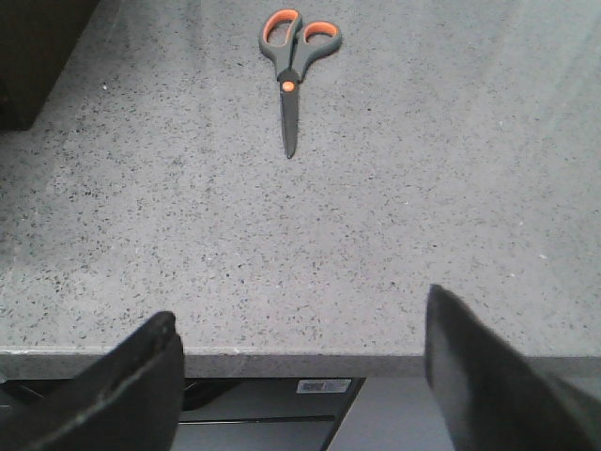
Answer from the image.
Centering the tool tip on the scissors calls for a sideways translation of 11 mm left.
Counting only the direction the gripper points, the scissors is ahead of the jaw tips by 353 mm.
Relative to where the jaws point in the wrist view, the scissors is 57 mm up.
